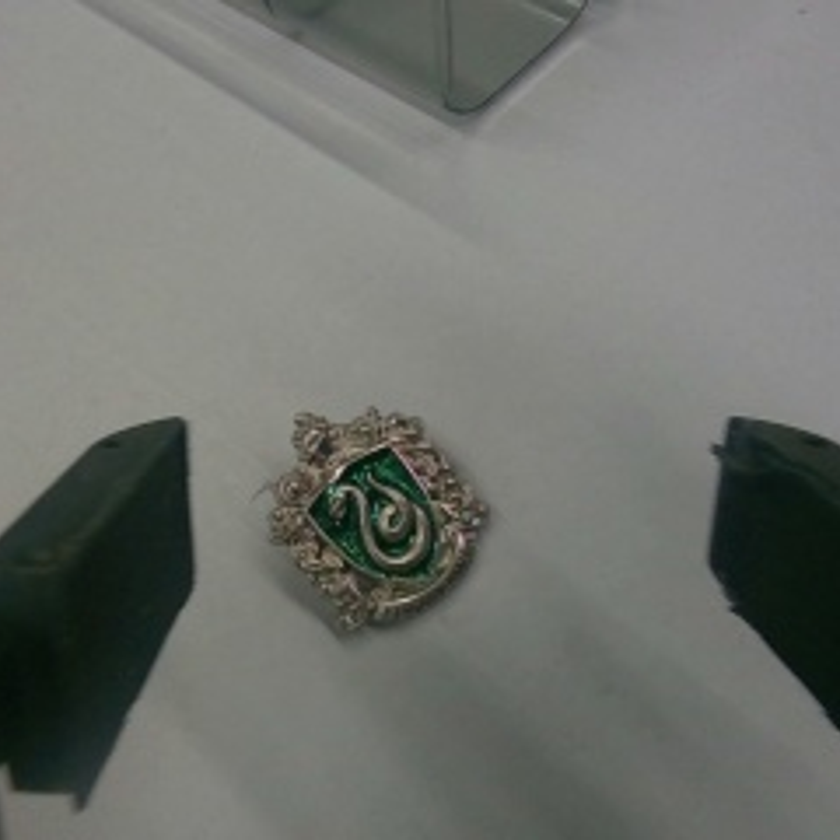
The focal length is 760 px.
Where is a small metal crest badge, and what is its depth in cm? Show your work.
Position in the image: (376, 516)
Opposite edges: (295, 417), (435, 592)
Apparent size = √((435 - 295)² + (592 - 417)²) = 224 px
True size ≈ 3.9 cm
Depth = focal length × true size / apparent size = 760 × 3.9 / 224 = 13.2 cm
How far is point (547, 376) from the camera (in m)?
0.150
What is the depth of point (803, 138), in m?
0.170
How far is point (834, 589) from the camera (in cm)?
7.5
